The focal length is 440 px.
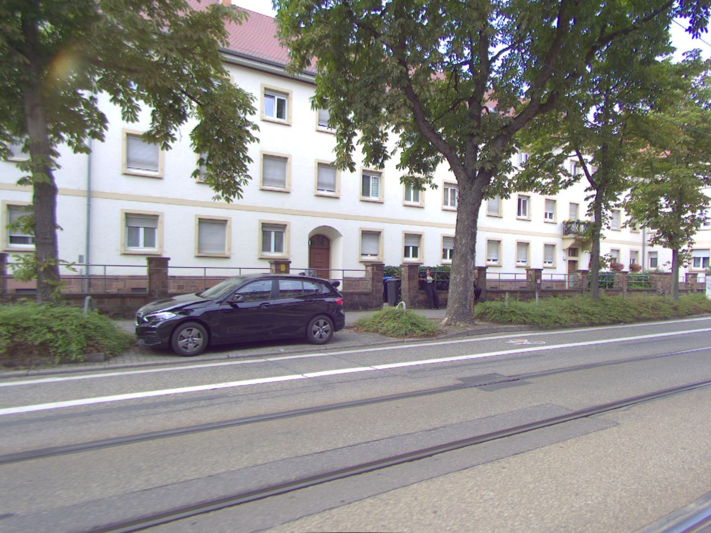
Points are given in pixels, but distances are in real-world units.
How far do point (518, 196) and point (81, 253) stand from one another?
25416 millimetres

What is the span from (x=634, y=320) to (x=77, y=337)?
1552 cm

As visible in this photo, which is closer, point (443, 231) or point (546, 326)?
point (546, 326)

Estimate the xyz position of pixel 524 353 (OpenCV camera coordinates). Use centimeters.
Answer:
(311, 154, 803)

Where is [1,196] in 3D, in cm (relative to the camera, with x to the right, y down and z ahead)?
(-1219, -233, 1508)

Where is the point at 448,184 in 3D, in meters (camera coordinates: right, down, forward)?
(5.44, -4.62, 25.72)

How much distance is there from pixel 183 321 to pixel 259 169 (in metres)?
12.9

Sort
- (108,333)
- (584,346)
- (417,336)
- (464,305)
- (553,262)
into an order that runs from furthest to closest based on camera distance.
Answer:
(553,262) > (464,305) > (417,336) > (584,346) > (108,333)

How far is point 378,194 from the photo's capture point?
23156 mm

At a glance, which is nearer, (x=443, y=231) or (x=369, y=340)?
(x=369, y=340)

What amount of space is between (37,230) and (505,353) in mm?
8593

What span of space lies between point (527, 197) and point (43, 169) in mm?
27493

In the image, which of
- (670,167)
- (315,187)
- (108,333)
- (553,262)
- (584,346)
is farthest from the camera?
(553,262)

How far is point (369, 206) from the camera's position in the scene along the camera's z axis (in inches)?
898

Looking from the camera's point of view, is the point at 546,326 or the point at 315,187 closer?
the point at 546,326

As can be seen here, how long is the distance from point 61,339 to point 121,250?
10.8m

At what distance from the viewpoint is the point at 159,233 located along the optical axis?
58.0ft

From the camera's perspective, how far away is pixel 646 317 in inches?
618

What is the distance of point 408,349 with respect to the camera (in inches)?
340

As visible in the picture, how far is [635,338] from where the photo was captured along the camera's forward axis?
10256 millimetres

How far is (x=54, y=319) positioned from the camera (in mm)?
7368

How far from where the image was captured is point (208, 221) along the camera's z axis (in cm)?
1876

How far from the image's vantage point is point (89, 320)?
7663 millimetres
